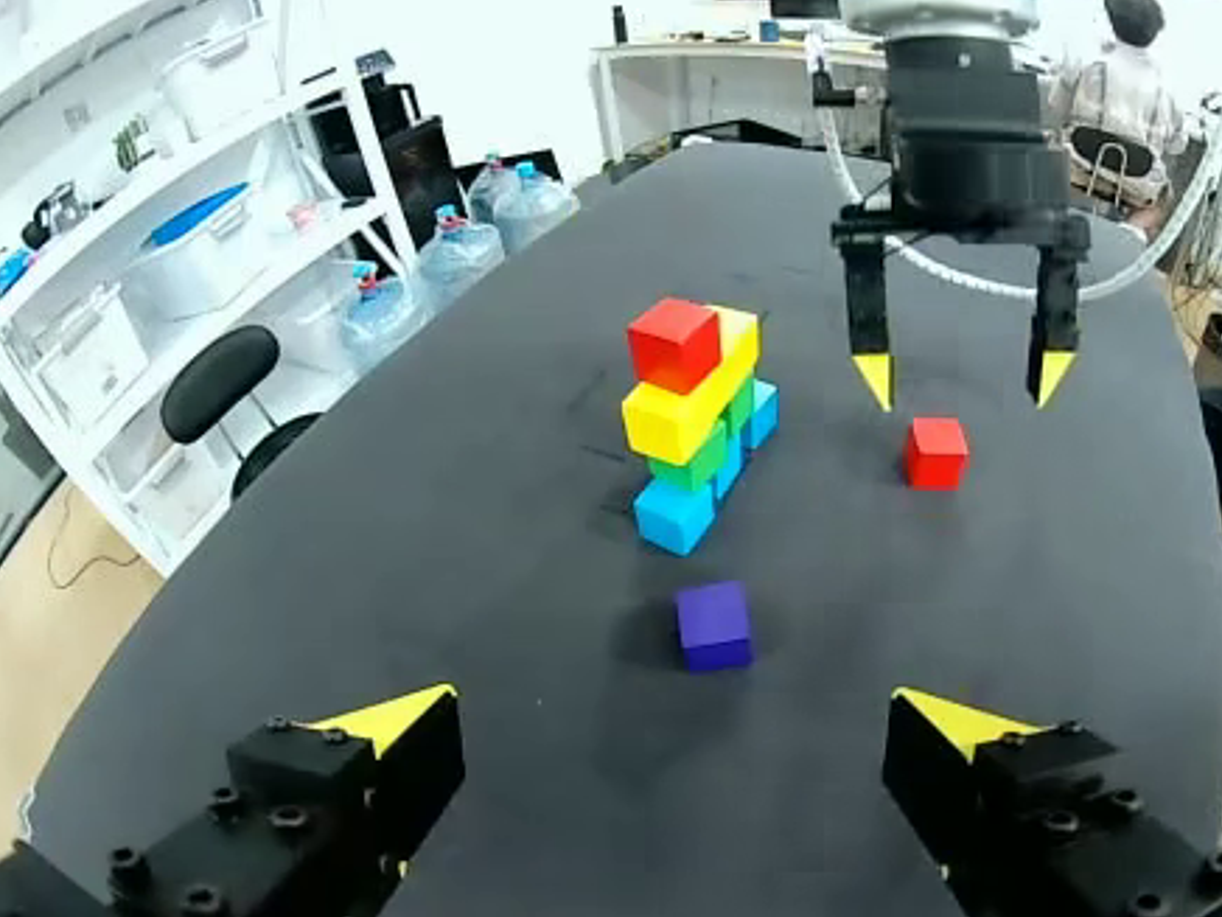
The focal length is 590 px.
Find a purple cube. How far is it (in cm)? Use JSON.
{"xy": [710, 609], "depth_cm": 26.0}
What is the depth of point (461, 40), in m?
1.779
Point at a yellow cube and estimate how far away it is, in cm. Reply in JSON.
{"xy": [665, 424], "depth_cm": 26.3}
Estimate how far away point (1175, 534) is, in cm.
27.6
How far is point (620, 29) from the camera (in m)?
2.238
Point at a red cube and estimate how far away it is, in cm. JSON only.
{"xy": [674, 340], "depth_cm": 24.5}
